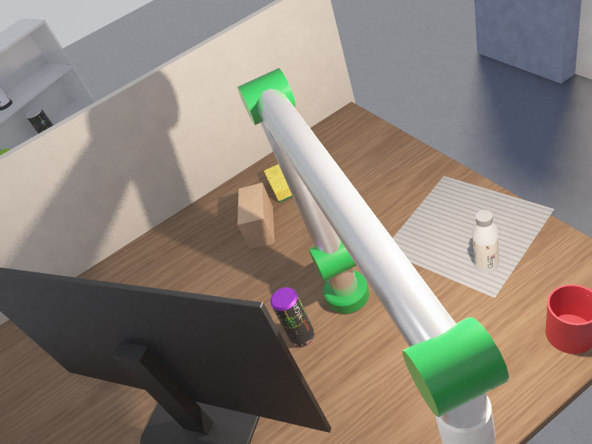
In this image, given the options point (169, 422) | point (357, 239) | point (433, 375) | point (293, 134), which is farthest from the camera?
point (169, 422)

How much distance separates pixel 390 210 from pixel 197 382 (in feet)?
2.034

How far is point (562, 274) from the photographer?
104.9 centimetres

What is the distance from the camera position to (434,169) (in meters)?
1.345

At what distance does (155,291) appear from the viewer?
0.696 metres

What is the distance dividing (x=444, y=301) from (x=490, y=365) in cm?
57.6

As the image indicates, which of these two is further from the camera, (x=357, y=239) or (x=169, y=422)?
(x=169, y=422)

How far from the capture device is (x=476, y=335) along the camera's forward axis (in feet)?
1.725

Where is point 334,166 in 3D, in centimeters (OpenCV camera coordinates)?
(5.3, -7.6, 75.0)

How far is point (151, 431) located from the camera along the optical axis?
1051mm

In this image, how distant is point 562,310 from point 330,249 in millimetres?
426

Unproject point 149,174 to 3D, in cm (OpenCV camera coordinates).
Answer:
(-37.5, -12.2, 140.3)

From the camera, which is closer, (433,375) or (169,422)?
(433,375)

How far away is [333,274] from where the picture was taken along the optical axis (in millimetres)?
1045

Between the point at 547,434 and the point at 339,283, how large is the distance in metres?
0.966

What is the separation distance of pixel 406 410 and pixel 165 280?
0.666 m

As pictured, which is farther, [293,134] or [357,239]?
[293,134]

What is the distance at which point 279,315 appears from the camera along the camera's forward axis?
3.369 ft

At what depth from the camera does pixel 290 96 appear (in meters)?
0.907

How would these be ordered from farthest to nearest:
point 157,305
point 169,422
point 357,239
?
point 169,422, point 157,305, point 357,239

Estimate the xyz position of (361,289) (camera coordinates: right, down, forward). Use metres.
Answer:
(0.132, 0.137, 1.112)

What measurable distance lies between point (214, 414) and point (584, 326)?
0.664 metres

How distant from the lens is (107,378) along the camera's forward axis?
1046 mm
